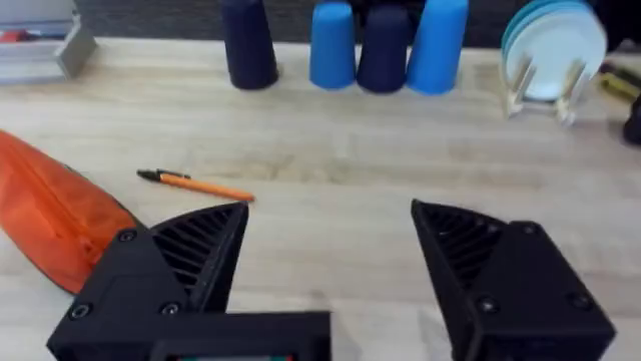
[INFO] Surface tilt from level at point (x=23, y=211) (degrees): 42
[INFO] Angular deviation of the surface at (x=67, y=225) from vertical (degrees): 64
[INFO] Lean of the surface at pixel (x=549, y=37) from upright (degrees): 11
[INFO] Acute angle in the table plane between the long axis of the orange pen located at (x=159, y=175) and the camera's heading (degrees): 74
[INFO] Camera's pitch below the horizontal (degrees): 50
